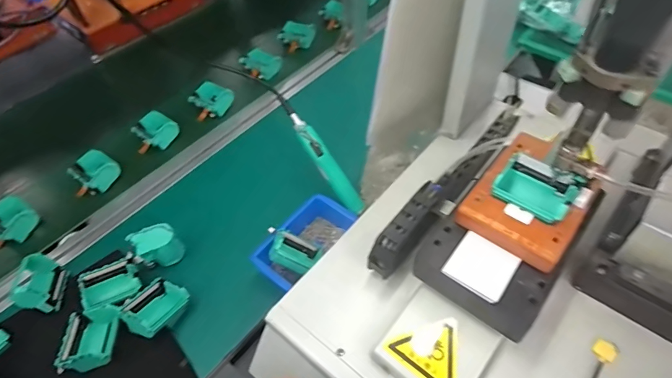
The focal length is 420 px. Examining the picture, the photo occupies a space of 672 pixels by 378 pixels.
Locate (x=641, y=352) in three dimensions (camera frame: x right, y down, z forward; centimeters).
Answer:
(30.1, 16.0, 41.2)

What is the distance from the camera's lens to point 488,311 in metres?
0.409

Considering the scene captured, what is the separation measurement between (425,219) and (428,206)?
0.093 feet

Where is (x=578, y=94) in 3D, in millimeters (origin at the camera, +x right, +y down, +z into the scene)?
(202, -78, 345)

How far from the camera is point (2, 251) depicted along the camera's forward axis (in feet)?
2.184

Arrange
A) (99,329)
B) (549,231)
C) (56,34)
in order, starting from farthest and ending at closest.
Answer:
(56,34), (99,329), (549,231)

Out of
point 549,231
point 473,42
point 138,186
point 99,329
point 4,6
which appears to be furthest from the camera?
point 4,6

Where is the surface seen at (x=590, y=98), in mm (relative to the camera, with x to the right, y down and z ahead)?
(208, -75, 340)

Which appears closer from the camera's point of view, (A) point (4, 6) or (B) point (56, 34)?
(A) point (4, 6)

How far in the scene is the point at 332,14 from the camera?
1.065 m

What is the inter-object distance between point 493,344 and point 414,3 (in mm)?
378

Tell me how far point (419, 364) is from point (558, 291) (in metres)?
0.182

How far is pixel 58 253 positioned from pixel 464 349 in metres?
0.612

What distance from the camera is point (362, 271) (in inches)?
19.20

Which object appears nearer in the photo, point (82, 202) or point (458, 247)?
point (458, 247)

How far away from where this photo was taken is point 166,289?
23.21 inches

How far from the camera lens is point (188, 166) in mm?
768

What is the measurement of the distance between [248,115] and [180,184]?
201mm

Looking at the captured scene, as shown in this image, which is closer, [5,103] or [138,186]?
[138,186]

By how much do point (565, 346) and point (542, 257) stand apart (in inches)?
4.33

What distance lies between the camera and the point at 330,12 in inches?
42.12

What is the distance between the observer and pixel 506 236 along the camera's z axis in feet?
1.310

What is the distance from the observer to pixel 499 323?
15.85 inches
